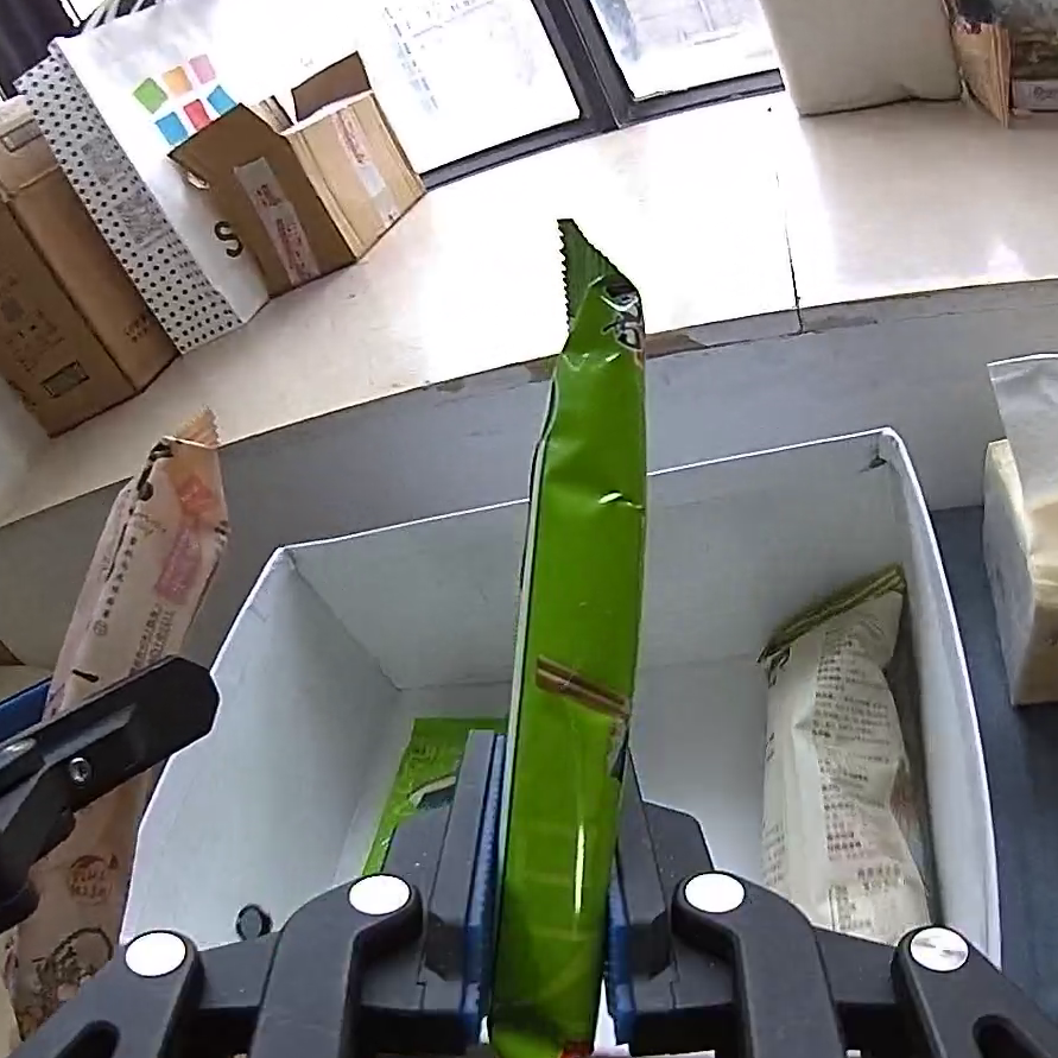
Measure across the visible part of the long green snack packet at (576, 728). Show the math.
True size ~ 1.5 cm
Opposite edges: (509, 722), (627, 733)
Apparent size = sqrt((627 - 509)**2 + (733 - 722)**2) = 119 px
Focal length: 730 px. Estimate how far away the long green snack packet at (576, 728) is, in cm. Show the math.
Depth = focal length * true size / apparent size = 730 * 1.5 / 119 = 9.2 cm
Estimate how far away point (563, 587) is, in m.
0.090
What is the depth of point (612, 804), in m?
0.085
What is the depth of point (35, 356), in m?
0.703
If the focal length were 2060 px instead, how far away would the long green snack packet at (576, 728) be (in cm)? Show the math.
Depth = focal length * true size / apparent size = 2060 * 1.5 / 119 = 26.0 cm
